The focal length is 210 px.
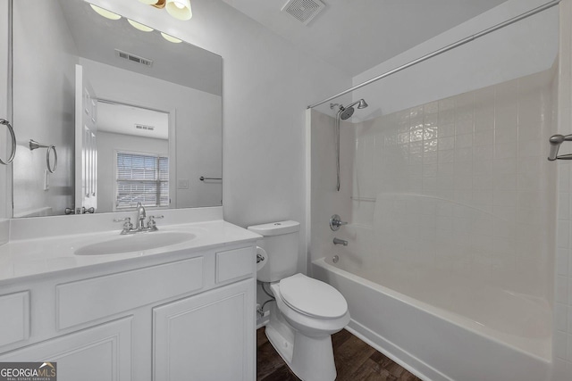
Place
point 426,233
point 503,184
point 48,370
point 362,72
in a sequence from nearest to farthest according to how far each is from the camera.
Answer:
point 48,370, point 503,184, point 426,233, point 362,72

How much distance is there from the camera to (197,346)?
0.85m

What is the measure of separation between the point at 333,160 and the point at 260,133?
83 cm

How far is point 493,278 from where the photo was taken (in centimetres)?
143

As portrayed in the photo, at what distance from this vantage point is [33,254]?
718mm

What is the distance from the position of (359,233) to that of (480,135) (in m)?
1.20

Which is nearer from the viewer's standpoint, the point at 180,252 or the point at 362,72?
the point at 180,252

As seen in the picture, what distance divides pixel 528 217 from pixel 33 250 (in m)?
2.50

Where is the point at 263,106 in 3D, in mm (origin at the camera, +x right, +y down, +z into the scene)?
(-174, -640, 1612)

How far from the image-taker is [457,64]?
5.34ft

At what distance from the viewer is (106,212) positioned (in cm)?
108

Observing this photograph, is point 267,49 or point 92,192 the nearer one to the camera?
point 92,192

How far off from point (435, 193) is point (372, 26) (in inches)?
54.9

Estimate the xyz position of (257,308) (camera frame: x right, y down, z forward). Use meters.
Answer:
(-0.21, 0.86, 1.54)

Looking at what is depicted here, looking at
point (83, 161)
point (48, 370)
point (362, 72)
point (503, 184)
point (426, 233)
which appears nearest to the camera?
point (48, 370)

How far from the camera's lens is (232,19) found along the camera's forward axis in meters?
1.47

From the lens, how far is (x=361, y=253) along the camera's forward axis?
2047 millimetres

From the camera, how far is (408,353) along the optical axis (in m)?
1.25

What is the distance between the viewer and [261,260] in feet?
4.37

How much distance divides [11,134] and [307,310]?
4.62ft

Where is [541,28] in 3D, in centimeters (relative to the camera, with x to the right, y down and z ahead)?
(158, -101, 131)

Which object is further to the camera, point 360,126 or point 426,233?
point 360,126

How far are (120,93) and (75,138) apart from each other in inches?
12.6
